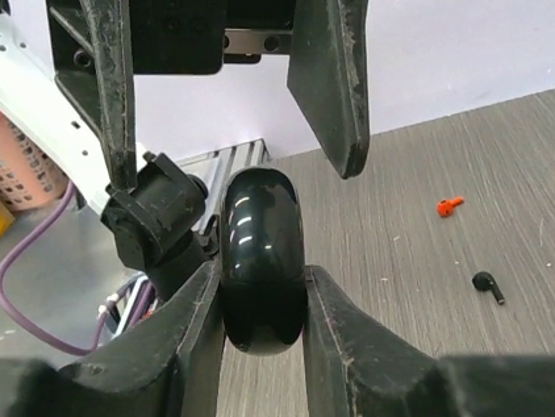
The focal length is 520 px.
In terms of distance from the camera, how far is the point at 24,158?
794 millimetres

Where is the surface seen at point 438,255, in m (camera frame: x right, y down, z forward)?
(0.147, 0.043, 0.474)

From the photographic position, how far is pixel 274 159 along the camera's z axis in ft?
2.633

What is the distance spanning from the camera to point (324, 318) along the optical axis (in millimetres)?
99

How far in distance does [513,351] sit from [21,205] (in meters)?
0.757

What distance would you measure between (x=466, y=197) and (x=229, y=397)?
0.301 meters

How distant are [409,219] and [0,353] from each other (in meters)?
0.476

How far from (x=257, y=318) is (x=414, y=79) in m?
0.638

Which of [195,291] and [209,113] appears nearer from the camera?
[195,291]

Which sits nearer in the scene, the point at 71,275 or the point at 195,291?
the point at 195,291

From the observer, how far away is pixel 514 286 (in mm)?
418

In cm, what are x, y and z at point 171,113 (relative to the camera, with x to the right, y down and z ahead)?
(-15.8, -14.2, 77.2)

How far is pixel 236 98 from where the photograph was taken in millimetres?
750

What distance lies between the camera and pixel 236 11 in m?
0.191

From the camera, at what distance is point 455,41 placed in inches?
26.06

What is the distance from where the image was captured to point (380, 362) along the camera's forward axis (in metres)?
0.077

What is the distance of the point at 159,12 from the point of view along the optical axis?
0.581ft

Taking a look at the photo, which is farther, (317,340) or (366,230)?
(366,230)

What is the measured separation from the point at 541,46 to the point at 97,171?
56.3cm

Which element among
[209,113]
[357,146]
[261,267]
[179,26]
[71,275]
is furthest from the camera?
[209,113]

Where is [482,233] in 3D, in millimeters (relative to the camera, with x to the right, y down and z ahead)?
(188, 23, 477)

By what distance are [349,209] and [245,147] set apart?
25.7 centimetres

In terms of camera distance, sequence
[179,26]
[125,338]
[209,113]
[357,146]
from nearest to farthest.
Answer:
[125,338] < [357,146] < [179,26] < [209,113]
